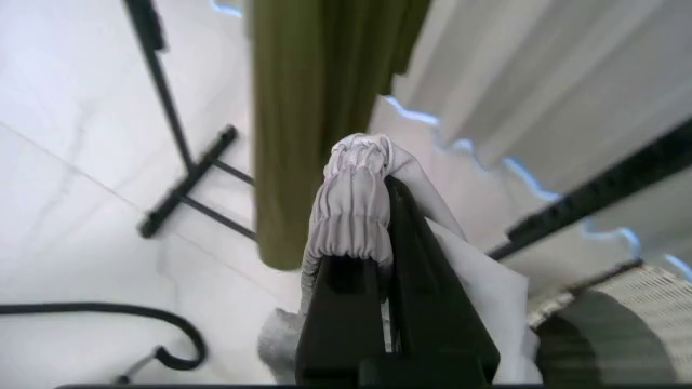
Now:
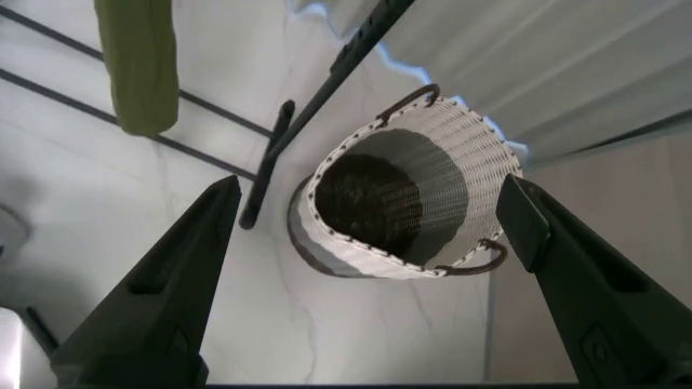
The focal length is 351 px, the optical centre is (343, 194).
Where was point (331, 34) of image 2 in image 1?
[475, 165]
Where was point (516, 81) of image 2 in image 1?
out of view
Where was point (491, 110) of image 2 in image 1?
[677, 247]
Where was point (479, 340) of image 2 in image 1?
out of view
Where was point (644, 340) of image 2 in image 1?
on the gripper
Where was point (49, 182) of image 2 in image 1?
[229, 308]
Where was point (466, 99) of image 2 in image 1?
[638, 232]
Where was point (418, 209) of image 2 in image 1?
[596, 374]
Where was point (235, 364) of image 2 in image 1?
out of view
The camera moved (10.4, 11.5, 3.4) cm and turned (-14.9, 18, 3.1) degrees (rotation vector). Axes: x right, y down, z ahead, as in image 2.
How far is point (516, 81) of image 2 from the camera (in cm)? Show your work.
In image 1: out of view, so can't triangulate
Depth by eye ≈ 118.4 cm
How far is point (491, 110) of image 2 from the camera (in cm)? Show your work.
In image 1: (677, 247)
Lens distortion: too large to triangulate
Depth by eye ≈ 132.0 cm
